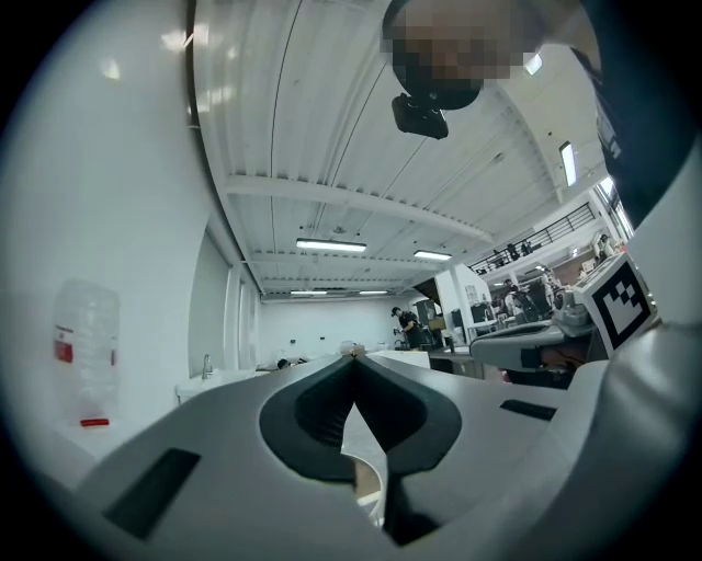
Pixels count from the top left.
1. what depth is the strip lights near column 330, row 244 at
(Unit: cm) Tell me briefly.
Estimated at 263 centimeters.
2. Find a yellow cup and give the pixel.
I can't answer that: there isn't a yellow cup in the photo.
3. Say which is nearer to the lens: the white ribbed ceiling near column 328, row 122 or the spot at pixel column 301, row 292. Answer in a sentence.
The white ribbed ceiling near column 328, row 122 is closer to the camera.
4. From the camera's point of view, is the spot at pixel column 344, row 268 or the spot at pixel column 237, row 168 farther away? Answer in a sentence.
The farther one is the spot at pixel column 344, row 268.
